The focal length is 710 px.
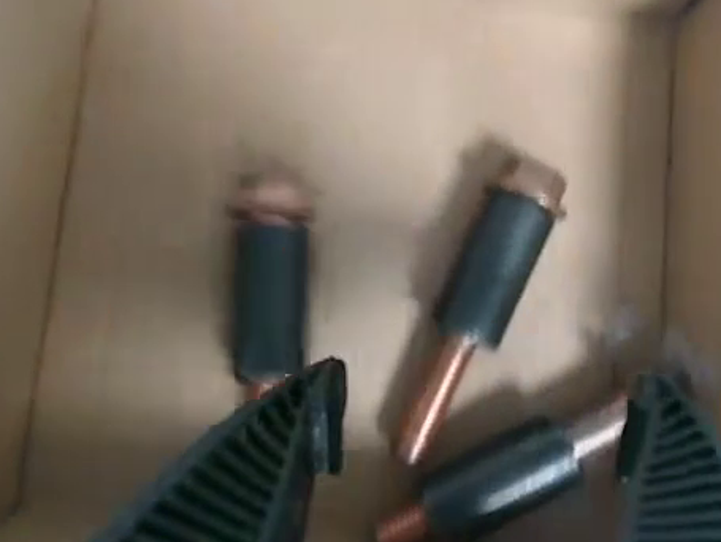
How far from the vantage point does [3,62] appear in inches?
5.87

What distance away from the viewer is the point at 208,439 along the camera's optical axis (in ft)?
0.334

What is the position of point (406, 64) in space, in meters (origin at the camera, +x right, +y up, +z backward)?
(0.012, 0.054, -0.183)

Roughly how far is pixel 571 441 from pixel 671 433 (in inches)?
2.23

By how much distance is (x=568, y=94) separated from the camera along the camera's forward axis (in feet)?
0.597

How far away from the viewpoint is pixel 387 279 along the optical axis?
7.00 inches

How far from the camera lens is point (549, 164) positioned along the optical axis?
0.180 m

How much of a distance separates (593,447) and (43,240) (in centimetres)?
13.4

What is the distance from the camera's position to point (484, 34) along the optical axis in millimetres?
184

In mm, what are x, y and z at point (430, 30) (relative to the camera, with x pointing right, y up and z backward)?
(18, 63, -184)

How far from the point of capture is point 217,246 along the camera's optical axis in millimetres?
178

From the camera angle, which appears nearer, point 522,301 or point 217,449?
point 217,449

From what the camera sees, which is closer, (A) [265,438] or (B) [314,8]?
(A) [265,438]

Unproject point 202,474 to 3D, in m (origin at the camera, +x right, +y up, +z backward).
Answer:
(-0.020, -0.026, -0.095)

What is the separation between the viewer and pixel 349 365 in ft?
0.577

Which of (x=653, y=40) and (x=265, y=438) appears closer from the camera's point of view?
(x=265, y=438)

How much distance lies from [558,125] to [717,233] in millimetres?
49

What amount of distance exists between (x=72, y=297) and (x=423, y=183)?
9.0 centimetres

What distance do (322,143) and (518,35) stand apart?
0.194 ft

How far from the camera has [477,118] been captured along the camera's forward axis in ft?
0.597

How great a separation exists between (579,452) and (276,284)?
0.078 meters
